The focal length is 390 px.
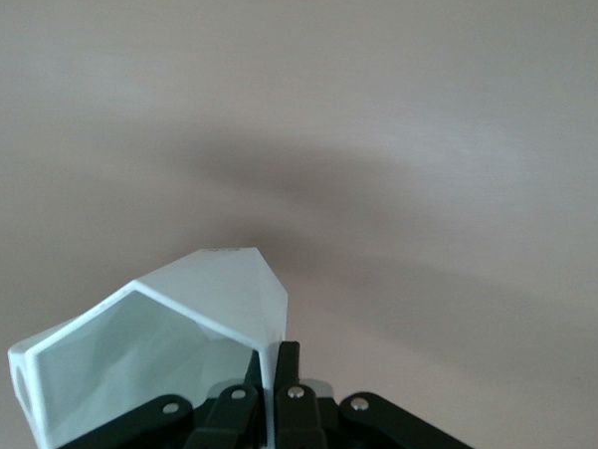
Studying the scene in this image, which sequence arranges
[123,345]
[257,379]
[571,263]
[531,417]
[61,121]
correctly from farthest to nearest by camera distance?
1. [61,121]
2. [531,417]
3. [571,263]
4. [123,345]
5. [257,379]

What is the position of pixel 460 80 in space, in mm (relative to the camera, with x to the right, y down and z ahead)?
(116, -104, 273)

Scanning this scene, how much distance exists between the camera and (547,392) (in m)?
0.296

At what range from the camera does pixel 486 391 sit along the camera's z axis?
0.306m

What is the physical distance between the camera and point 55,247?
364 mm

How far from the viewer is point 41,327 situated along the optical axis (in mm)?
382

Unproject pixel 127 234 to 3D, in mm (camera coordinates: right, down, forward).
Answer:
(-154, 9, 347)

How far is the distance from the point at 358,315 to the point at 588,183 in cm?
19.3

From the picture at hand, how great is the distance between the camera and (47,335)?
0.150 metres

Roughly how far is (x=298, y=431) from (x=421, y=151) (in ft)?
0.783

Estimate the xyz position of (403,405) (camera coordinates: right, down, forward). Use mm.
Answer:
(88, 152, 322)

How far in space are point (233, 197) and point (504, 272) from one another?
0.221 metres

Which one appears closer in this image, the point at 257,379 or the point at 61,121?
the point at 257,379

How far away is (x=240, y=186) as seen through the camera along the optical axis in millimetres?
319

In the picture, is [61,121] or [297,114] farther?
[61,121]

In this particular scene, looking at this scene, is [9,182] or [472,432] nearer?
[472,432]

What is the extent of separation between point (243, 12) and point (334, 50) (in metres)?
0.078

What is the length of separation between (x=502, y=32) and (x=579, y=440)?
31.3cm

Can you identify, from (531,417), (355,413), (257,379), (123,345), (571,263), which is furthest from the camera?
(531,417)

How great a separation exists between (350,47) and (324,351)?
245 millimetres

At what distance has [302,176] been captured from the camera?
307 mm

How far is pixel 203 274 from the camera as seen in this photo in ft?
0.620

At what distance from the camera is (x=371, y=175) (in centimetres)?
29.6
